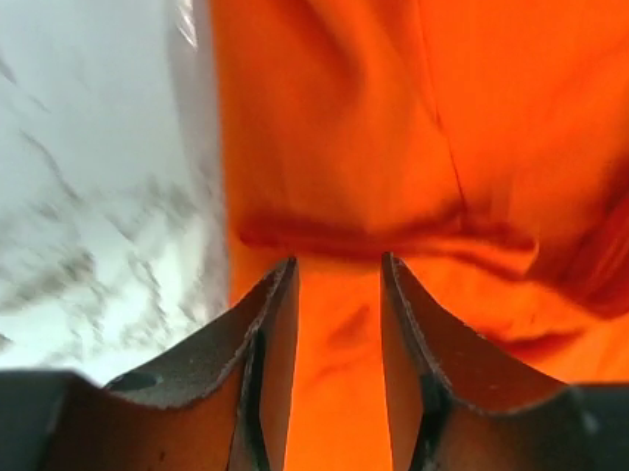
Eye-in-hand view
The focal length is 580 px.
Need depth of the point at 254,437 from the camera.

Approximately 82 mm.

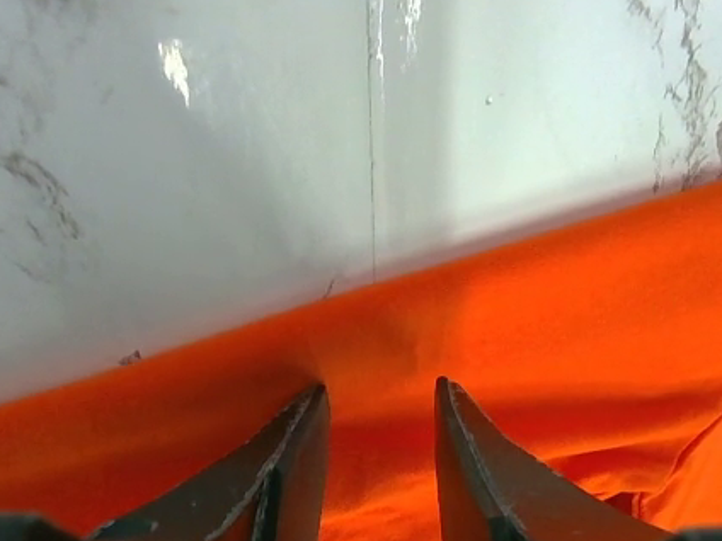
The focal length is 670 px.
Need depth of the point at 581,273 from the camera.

Approximately 169 mm.

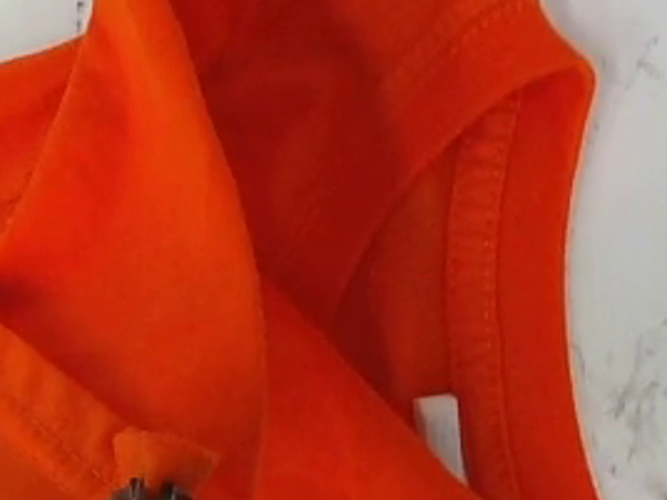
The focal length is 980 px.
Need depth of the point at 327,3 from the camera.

Approximately 257 mm.

